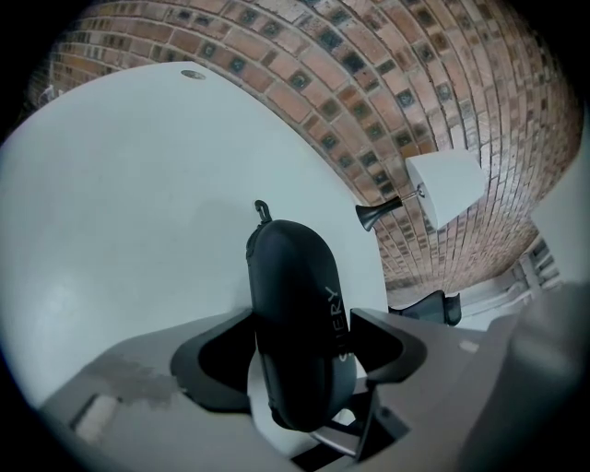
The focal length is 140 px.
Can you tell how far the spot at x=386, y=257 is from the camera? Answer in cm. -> 80.9 cm
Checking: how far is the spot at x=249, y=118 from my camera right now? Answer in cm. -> 20.4 cm
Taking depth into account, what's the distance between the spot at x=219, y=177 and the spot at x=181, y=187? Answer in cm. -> 4.3 cm
